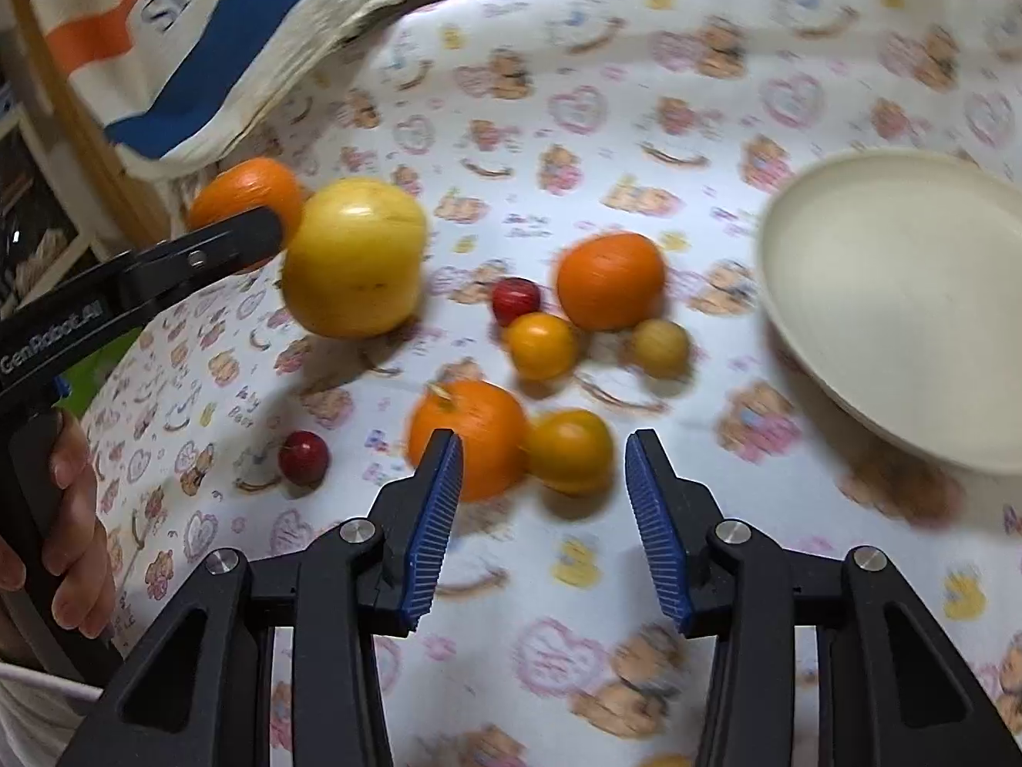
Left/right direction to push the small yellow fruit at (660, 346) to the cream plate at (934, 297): right.
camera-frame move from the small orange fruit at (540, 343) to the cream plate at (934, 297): 17 centimeters right, 2 centimeters up and 3 centimeters back
